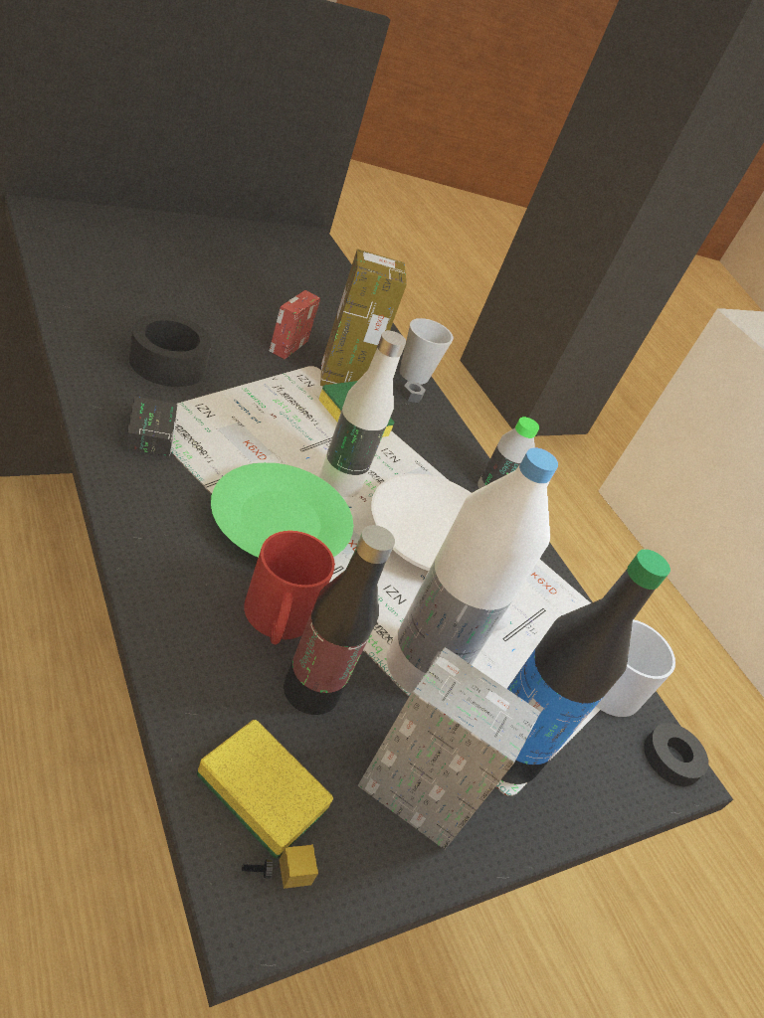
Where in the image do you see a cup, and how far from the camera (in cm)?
(423, 350), 130.1 cm

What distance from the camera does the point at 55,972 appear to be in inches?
45.82

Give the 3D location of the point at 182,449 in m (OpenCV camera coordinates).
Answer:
(-0.257, -0.076, 1.054)

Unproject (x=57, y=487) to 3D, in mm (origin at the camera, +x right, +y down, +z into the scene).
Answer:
(-724, -48, 1825)

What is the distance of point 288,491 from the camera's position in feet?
3.450

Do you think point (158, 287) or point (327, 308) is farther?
point (327, 308)

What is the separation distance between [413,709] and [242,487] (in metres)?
0.432

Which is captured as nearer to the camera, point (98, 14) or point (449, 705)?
point (449, 705)

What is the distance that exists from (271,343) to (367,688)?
2.043 feet

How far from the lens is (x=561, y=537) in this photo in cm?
226.5

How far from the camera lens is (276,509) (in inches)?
40.23

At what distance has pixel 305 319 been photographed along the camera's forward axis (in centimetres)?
127.8

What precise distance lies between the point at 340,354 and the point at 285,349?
0.343 feet

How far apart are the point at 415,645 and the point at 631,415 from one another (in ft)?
7.467

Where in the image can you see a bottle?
(363, 420)

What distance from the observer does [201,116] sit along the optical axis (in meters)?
1.422

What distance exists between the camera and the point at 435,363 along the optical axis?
4.353 feet

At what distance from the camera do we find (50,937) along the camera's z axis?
3.914 ft
